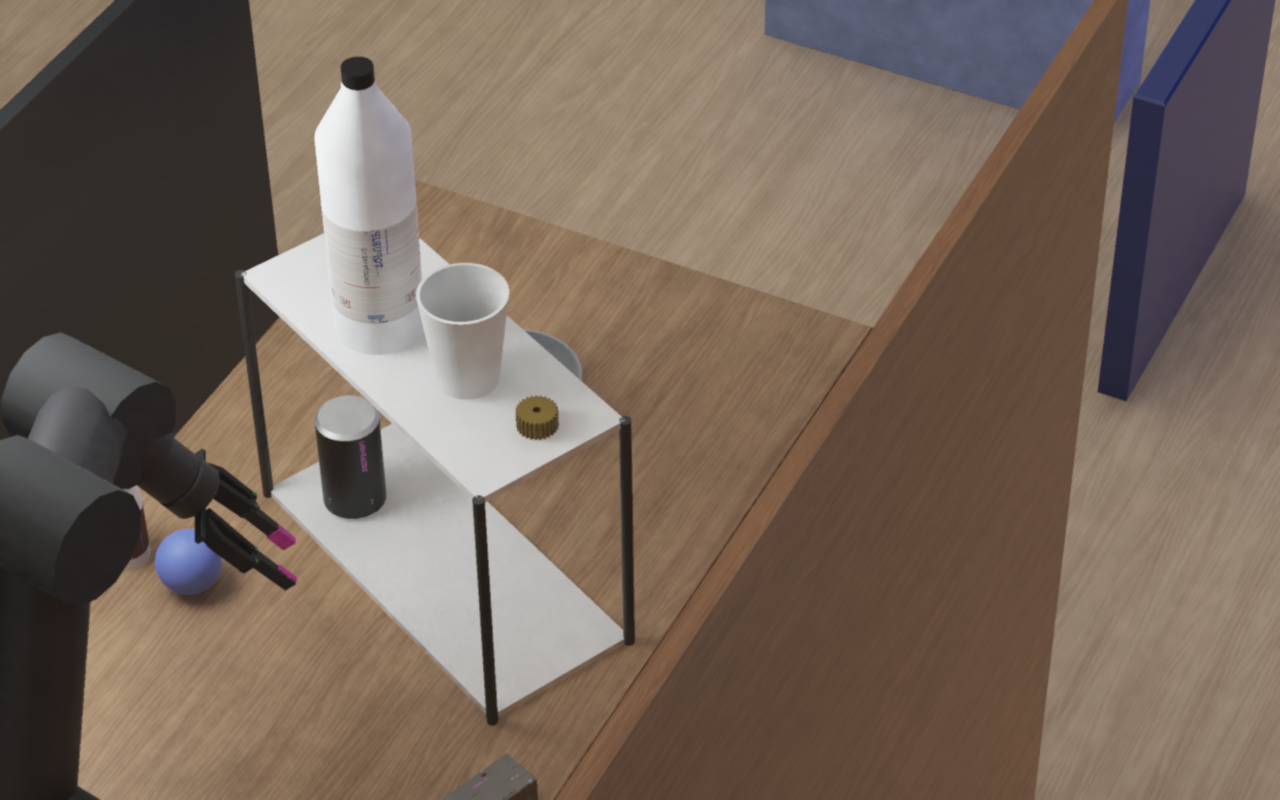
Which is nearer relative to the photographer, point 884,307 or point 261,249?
point 261,249

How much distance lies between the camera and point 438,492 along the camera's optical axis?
332.1cm

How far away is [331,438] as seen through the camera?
3211mm

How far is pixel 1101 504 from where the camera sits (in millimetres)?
4382

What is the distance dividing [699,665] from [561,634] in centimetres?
69.8

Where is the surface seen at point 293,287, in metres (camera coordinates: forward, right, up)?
(3.108, -0.339, 0.110)

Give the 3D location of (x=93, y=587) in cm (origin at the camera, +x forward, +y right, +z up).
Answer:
(268.1, -46.1, -15.8)

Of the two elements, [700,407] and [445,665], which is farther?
[700,407]

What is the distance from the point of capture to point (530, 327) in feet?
11.54

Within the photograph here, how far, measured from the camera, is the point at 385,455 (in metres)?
3.36

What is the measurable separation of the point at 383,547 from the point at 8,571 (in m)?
0.64

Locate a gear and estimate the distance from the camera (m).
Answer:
(537,417), 2.941 m

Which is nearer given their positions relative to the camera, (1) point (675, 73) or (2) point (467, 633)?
(2) point (467, 633)

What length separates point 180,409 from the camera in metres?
3.82

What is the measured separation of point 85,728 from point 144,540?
0.23 meters

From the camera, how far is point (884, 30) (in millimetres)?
5042

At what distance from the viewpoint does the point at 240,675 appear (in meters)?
3.15

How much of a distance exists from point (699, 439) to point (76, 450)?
85.6cm

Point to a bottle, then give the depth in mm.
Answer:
[369,215], 2917 mm
